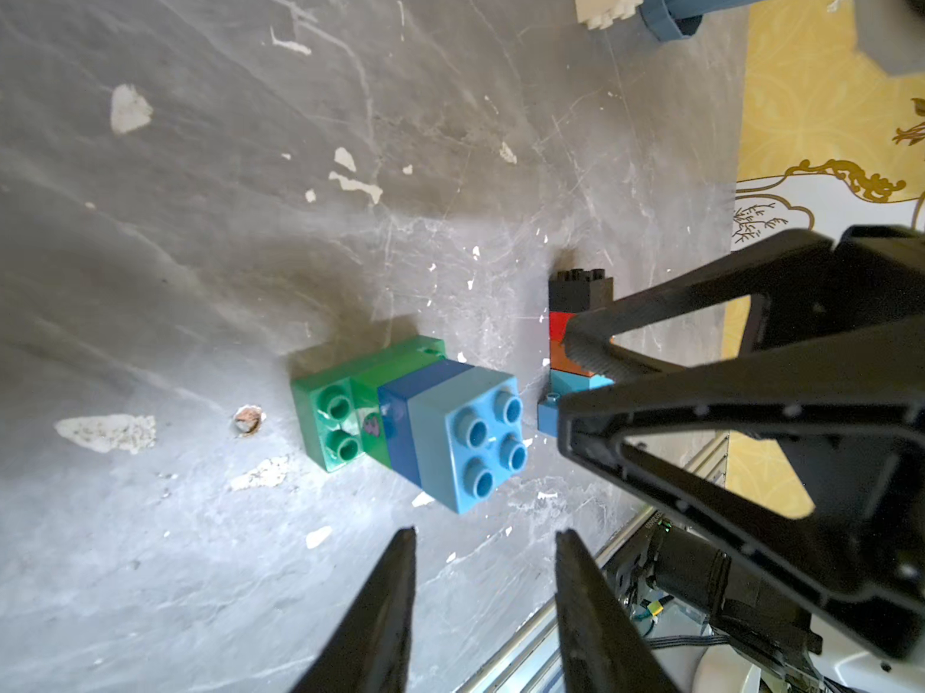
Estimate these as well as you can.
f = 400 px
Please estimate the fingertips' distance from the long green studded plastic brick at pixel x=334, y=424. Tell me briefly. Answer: 76 millimeters.
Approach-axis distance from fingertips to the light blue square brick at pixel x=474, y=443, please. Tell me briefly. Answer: Something like 28 millimeters.
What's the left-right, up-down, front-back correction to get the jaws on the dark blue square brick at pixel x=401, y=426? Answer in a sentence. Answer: You'd move 26 millimeters to the left, 2 millimeters up and 41 millimeters forward.
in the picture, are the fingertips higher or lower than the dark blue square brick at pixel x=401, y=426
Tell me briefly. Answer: In the picture, the fingertips appear lower than the dark blue square brick at pixel x=401, y=426.
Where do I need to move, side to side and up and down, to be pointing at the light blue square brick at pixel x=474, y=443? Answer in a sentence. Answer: The offset is 2 millimeters to the left and 6 millimeters up.
